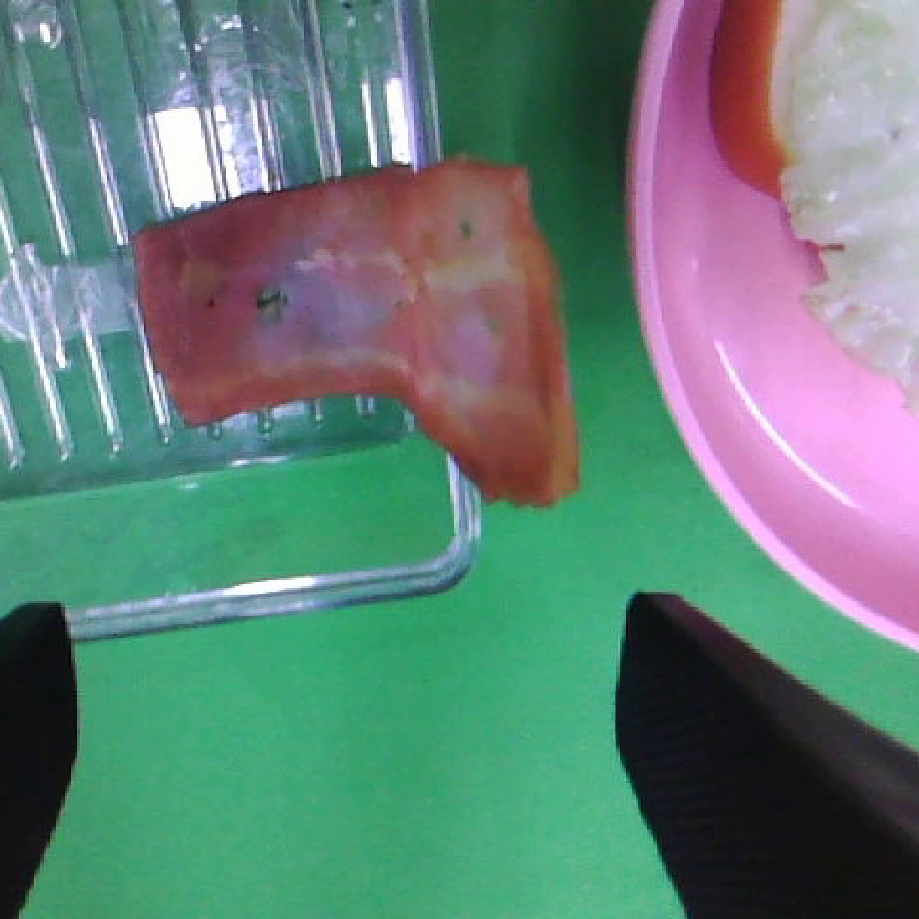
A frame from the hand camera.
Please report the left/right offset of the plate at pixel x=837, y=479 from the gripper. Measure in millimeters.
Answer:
103 millimeters to the right
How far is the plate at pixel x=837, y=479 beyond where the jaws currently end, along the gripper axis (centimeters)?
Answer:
Approximately 7.7 centimeters
